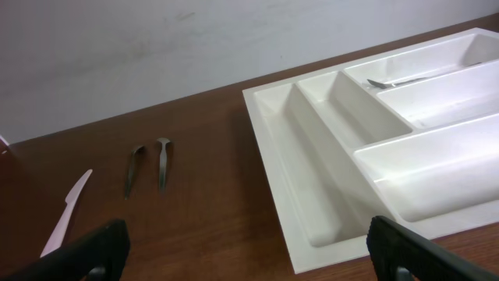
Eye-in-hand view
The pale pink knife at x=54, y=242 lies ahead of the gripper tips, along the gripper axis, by 16.6 cm.
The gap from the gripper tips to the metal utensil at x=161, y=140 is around 41.7 cm.
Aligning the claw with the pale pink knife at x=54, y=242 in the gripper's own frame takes 25.8 cm left and 19.3 cm down.
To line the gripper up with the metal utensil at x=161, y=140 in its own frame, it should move 16.8 cm left and 13.6 cm down.
